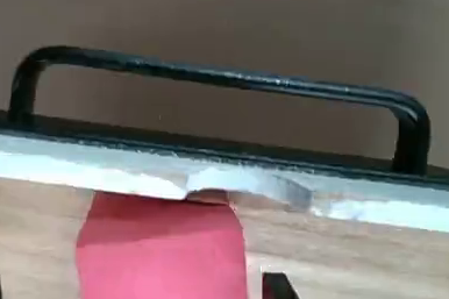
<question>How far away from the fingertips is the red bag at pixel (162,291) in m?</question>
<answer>0.011 metres.</answer>
